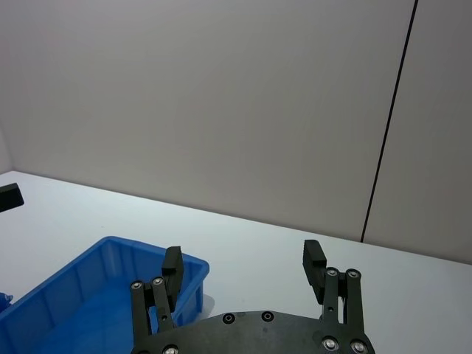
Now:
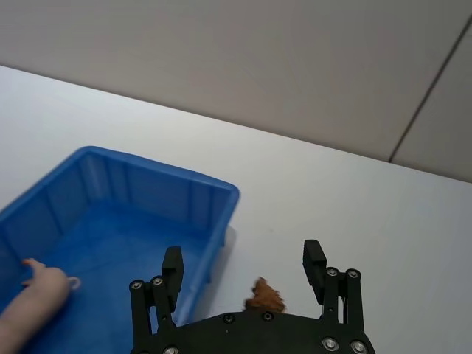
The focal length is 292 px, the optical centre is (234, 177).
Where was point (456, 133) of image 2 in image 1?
[408, 214]
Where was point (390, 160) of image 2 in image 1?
[361, 240]
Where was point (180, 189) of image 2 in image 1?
hidden
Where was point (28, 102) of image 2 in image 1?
[76, 206]
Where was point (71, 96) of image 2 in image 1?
[107, 200]
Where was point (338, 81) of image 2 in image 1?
[302, 178]
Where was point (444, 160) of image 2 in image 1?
[407, 237]
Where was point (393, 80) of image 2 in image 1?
[343, 175]
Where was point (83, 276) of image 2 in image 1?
[93, 333]
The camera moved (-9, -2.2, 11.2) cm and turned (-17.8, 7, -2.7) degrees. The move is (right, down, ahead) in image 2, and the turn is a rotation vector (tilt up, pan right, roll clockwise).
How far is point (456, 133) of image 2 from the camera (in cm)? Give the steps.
In image 1: (408, 214)
Lens distortion: small
Without the rotation = (408, 214) rotated by (17.8, -7, 2.7) degrees = (364, 130)
Parallax in x = 364 − 456 = -92 px
Pixels from centre = 364 − 234 = 130 px
Depth = (focal length × move right − pixels from centre × move ahead) ÷ parallax = (292 × (-9) − 130 × 11.2) ÷ (-92) = (-2628 − 1456) ÷ (-92) = -4084 ÷ (-92) = 44.4 cm
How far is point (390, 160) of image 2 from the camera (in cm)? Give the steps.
In image 1: (361, 240)
Lens distortion: small
Without the rotation = (361, 240) rotated by (17.8, -7, 2.7) degrees = (317, 152)
Parallax in x = 317 − 390 = -73 px
Pixels from centre = 317 − 234 = 83 px
Depth = (focal length × move right − pixels from centre × move ahead) ÷ parallax = (292 × (-9) − 83 × 11.2) ÷ (-73) = (-2628 − 929.6) ÷ (-73) = -3557.6 ÷ (-73) = 48.7 cm
